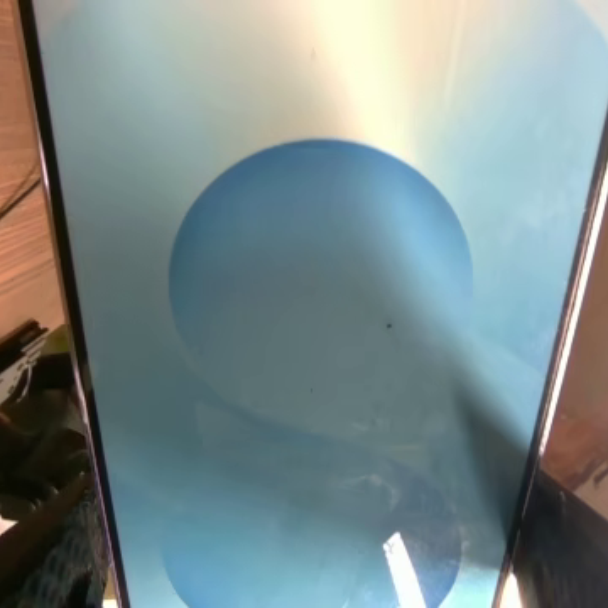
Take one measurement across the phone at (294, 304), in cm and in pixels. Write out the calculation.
True size ~ 7.4 cm
Endpoints: (66, 304), (576, 304)
Size in pixels = 576 - 66 = 510 px
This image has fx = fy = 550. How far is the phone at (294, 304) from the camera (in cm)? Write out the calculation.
Distance from the camera = focal length * true size / size in pixels = 550 * 7.4 / 510 = 8.0 cm
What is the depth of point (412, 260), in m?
0.077
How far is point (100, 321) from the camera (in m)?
0.080
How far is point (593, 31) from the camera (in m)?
0.065
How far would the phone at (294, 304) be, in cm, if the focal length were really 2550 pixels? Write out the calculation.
Distance from the camera = focal length * true size / size in pixels = 2550 * 7.4 / 510 = 37.0 cm
